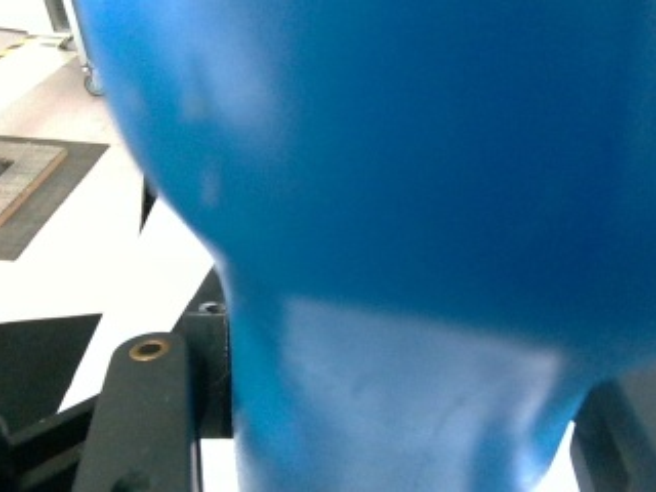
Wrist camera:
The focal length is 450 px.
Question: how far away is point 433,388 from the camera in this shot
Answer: approximately 2.5 in

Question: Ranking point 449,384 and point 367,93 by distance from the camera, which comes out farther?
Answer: point 449,384

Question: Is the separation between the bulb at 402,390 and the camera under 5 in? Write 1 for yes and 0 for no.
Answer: 1

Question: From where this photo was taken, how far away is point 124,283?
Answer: approximately 10.0 in

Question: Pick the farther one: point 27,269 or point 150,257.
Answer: point 27,269

